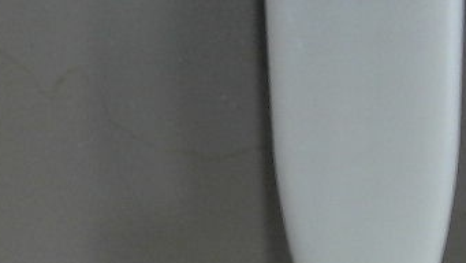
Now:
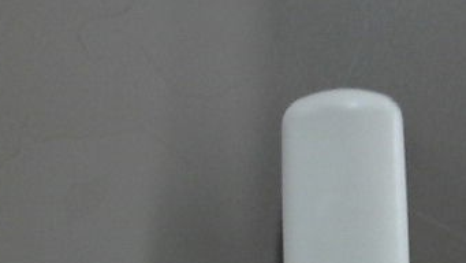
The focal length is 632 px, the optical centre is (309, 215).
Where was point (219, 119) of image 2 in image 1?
out of view
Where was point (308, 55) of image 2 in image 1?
out of view
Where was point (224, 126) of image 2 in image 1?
out of view
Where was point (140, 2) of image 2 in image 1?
out of view
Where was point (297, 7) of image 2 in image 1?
out of view
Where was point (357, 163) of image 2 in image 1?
out of view
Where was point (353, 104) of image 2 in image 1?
out of view
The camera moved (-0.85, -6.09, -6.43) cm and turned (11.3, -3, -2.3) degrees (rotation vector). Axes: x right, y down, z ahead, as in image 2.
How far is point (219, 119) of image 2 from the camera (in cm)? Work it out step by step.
Same point in image 1: out of view, so can't triangulate
Depth by eye: about 25.0 cm
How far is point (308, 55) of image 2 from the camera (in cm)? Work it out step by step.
Same point in image 1: out of view, so can't triangulate
Depth by eye: about 24.8 cm
